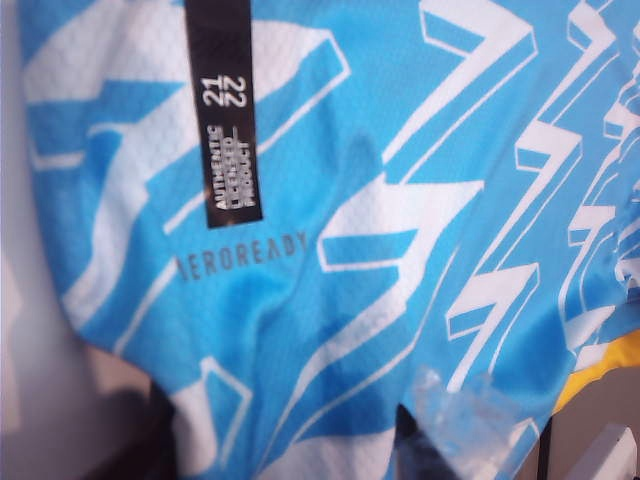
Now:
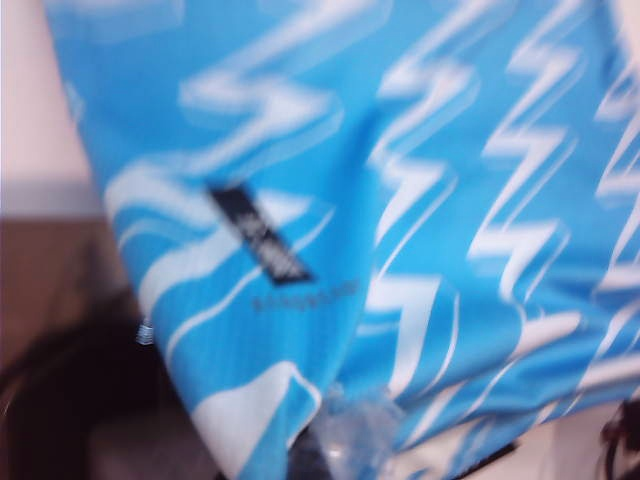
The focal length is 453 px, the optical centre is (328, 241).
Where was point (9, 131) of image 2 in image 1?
out of view
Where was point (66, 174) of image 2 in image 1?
out of view
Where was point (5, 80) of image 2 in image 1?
out of view
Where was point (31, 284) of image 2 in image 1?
out of view
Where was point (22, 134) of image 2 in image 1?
out of view
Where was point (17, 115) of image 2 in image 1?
out of view
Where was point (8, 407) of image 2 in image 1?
out of view
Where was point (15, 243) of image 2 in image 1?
out of view
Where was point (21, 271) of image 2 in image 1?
out of view
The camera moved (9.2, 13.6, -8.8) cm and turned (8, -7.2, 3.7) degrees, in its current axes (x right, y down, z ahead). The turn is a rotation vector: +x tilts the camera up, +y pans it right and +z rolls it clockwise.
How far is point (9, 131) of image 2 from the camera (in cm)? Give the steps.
Match in image 1: out of view, so can't triangulate
Depth ≈ 17.5 cm
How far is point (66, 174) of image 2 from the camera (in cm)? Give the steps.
Match in image 1: out of view, so can't triangulate
Depth ≈ 18.7 cm
